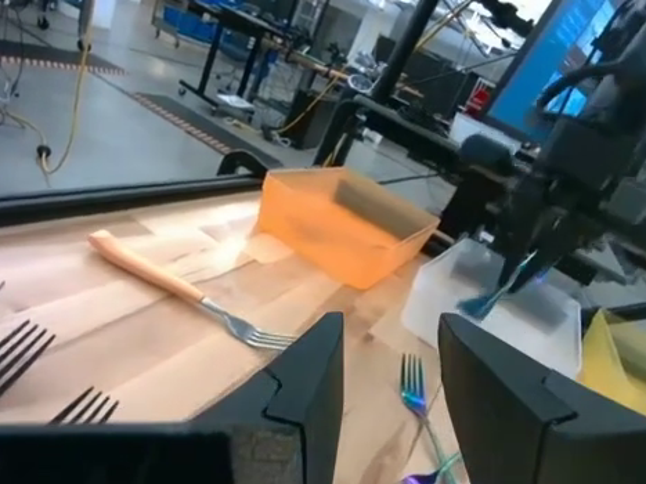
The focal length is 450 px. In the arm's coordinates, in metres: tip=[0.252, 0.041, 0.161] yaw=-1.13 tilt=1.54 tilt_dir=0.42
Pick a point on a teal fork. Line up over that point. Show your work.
Teal fork: pixel (477, 306)
Spot straight below the gripper: below the image
Offset right in the image ≈ 0.178 m
Offset up in the image ≈ 0.312 m
Image right, in the arm's axes = (cos(yaw), sin(yaw)) = (cos(-1.13), sin(-1.13)) = (0.427, -0.904)
Image up, in the arm's axes = (-sin(yaw), cos(yaw)) = (0.904, 0.427)
Move = offset right · image right + offset up · image up = 0.178 · (0.427, -0.904) + 0.312 · (0.904, 0.427) = (0.358, -0.028) m
Target = tip + move = (0.252, 0.041) + (0.358, -0.028) = (0.610, 0.013) m
Length of the move = √(0.358² + (-0.028)²) = 0.359 m
Lined up to begin with (within 0.02 m)? 0.359 ≥ 0.02, so no
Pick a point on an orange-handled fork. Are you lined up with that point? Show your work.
Orange-handled fork: pixel (176, 285)
Spot straight below the gripper: below the image
Offset right in the image ≈ -0.096 m
Offset up in the image ≈ 0.240 m
Image right, in the arm's axes = (cos(yaw), sin(yaw)) = (cos(-1.13), sin(-1.13)) = (0.427, -0.904)
Image up, in the arm's axes = (-sin(yaw), cos(yaw)) = (0.904, 0.427)
Move = offset right · image right + offset up · image up = -0.096 · (0.427, -0.904) + 0.240 · (0.904, 0.427) = (0.176, 0.189) m
Target = tip + move = (0.252, 0.041) + (0.176, 0.189) = (0.428, 0.230) m
Length of the move = √(0.176² + 0.189²) = 0.258 m
Lined up (within 0.02 m)? 0.258 ≥ 0.02, so no
